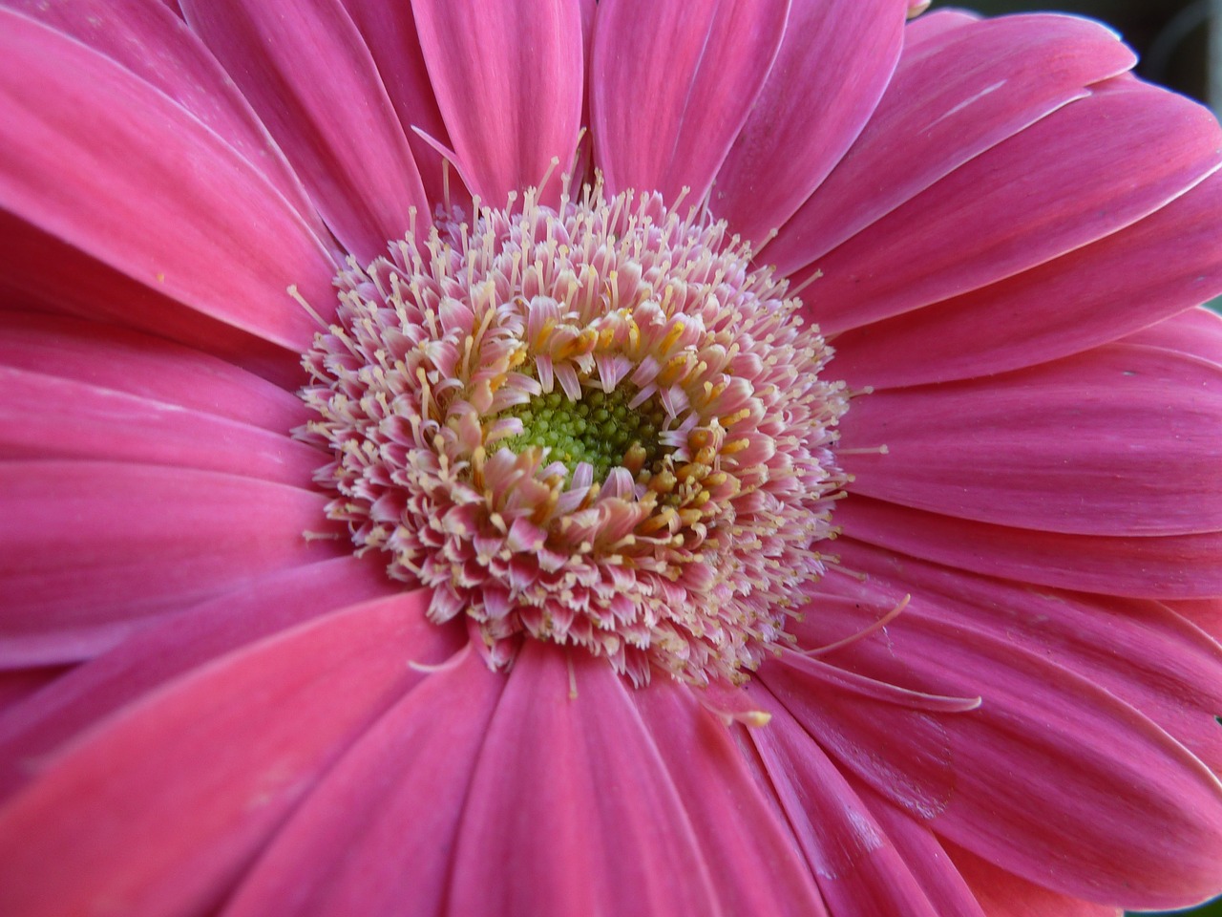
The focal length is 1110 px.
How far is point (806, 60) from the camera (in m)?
0.069
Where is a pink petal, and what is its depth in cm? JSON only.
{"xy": [951, 118], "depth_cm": 6.6}
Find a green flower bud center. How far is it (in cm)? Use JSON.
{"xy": [590, 428], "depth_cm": 6.8}
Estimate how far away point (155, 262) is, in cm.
5.1
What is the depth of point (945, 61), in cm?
6.8
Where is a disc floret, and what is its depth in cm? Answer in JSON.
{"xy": [584, 431], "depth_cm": 6.8}
